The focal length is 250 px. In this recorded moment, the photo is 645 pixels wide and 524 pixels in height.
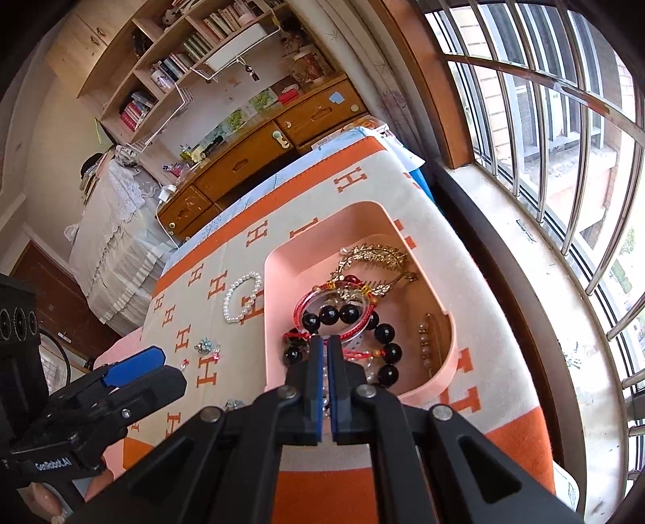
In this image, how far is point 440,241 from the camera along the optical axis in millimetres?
204

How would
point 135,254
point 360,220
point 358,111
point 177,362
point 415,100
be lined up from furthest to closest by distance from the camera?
point 135,254, point 358,111, point 415,100, point 177,362, point 360,220

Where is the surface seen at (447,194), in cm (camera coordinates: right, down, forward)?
(50.2, -33.6, 86.7)

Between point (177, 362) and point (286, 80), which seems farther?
point (286, 80)

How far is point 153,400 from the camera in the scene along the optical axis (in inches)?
3.57

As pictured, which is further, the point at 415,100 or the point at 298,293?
the point at 415,100

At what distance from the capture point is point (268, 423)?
2.41 inches

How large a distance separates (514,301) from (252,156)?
3.610 feet

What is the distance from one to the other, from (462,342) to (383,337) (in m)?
0.059

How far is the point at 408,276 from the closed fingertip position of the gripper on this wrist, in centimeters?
9.9

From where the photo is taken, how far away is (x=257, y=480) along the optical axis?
0.133 ft

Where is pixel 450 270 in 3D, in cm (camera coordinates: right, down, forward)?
(10.5, -0.6, 18.5)

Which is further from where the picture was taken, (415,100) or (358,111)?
(358,111)

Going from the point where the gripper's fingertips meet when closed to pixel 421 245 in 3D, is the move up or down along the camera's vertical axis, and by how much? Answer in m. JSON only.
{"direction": "up", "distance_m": 0.066}

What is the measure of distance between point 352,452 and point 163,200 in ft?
4.713

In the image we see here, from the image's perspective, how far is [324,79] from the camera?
0.805 m

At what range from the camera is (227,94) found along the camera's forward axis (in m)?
1.082

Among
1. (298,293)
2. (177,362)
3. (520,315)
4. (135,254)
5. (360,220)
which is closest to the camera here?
(360,220)

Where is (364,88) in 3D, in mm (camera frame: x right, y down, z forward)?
(156, -716, 718)

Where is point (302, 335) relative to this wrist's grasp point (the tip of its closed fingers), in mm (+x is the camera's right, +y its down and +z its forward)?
(-16, 6, 48)

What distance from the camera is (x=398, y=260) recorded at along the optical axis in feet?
0.692

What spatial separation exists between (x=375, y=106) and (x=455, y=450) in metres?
1.036

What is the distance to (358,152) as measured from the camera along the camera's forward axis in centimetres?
37.3

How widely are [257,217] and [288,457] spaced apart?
0.384 m

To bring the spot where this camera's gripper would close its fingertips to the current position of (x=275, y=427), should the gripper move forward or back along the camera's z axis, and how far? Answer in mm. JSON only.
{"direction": "back", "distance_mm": 69}

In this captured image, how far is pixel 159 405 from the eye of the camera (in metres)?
0.093

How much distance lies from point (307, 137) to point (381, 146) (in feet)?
2.186
